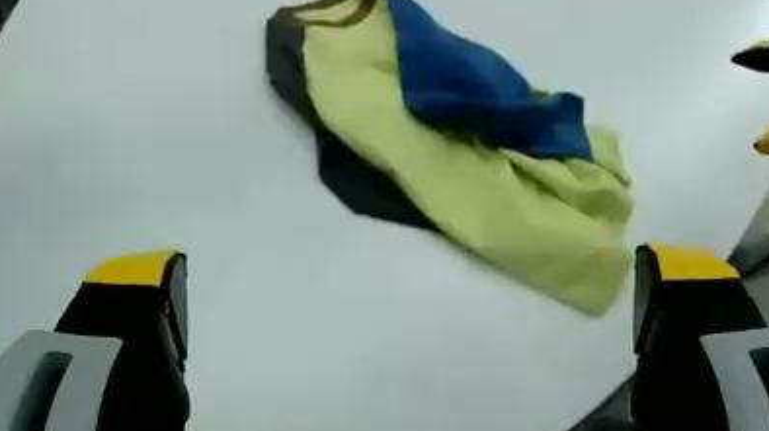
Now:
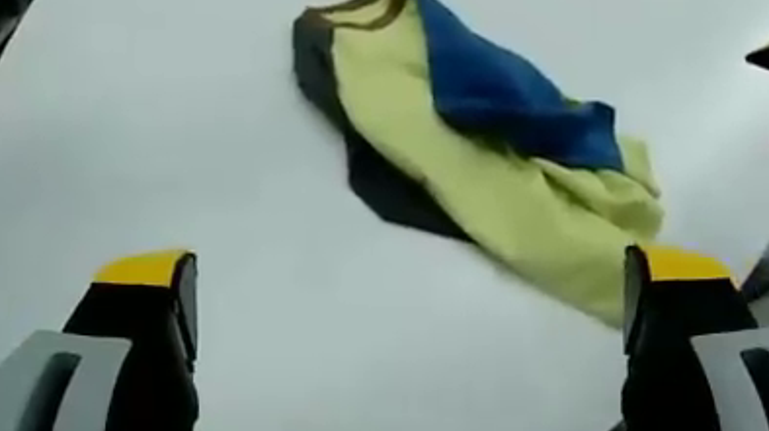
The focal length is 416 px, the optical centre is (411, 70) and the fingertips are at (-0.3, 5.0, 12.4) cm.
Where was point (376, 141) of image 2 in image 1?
[346, 136]
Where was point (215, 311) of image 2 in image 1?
[206, 315]
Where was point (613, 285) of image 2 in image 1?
[584, 273]
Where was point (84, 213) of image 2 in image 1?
[72, 218]
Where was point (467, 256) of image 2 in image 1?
[437, 247]
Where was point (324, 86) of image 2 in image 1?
[295, 84]
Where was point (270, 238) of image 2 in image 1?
[247, 235]
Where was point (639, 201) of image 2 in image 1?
[607, 189]
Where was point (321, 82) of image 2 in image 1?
[292, 80]
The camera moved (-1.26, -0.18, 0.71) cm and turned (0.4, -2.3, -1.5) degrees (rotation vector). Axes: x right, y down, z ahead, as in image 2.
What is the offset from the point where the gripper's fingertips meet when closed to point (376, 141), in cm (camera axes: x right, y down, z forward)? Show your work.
Match in image 1: (346, 136)
Lens distortion: small
Corrected for the turn = (346, 136) rotated by (-0.4, 2.3, 1.5) degrees = (361, 137)
Parallax in x = 361 - 376 = -15 px
Pixels from centre = 361 - 411 = -50 px
Depth = (focal length * move right - pixels from centre * move ahead) / parallax = (416 * (-1.26) - (-50) * 0.71) / (-15) = (-524.16 - (-35.5)) / (-15) = -488.66 / (-15) = 32.6 cm
Right of the camera = (x - centre x) * depth / focal length = (376 - 411) * 32.6 / 416 = -2.7 cm
Down from the camera = (y - centre y) * depth / focal length = (141 - 70) * 32.6 / 416 = 5.6 cm
From the fingertips = (right, down, depth) - fingertips = (-2.7, 5.6, 32.6) - (-0.3, 5.0, 12.4) = (-2.4, 0.6, 20.2) cm
Between the fingers? no
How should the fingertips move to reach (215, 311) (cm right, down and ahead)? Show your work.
Match in image 1: (206, 315)
Lens distortion: too large to triangulate
Depth: about 20.1 cm
Right of the camera: about -11.9 cm
Down from the camera: about 14.6 cm
From the fingertips = (right, down, depth) - fingertips = (-11.9, 14.6, 20.1) - (-0.3, 5.0, 12.4) = (-11.6, 9.6, 7.7) cm
Between the fingers? no
